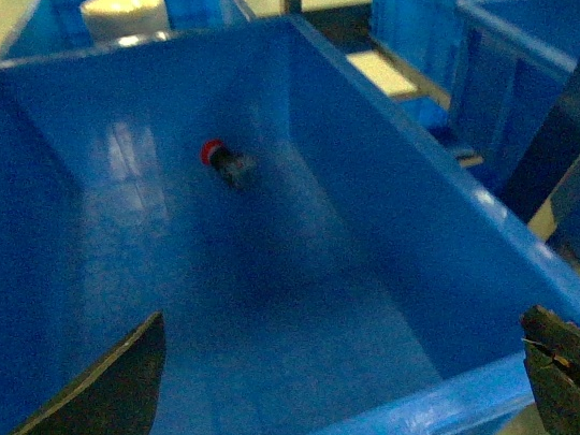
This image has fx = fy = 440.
**Question:** Let me know the depth of point <38, 9>. [inches]
**Answer:** 29.1 inches

**Question:** Depth estimate for point <501, 107>, please. [inches]
**Answer:** 20.5 inches

**Question:** Is the gap between the camera and point <335, 338> smaller than 10 inches? Write 1 for yes and 0 for no.
**Answer:** 0

**Question:** is point <90, 377> further away than 1 inch from cam
Write 1 for yes and 0 for no.
**Answer:** 1

**Question:** Checking: how far is point <68, 190> from my camera right now in inches?
**Answer:** 21.6 inches

**Question:** I'd like the distance from the camera to point <97, 192>. [inches]
**Answer:** 22.5 inches

**Question:** i need the depth for point <352, 375>
[inches]
**Answer:** 14.5 inches

**Question:** Distance, point <352, 375> to point <38, 9> in inches?
**Answer:** 30.3 inches

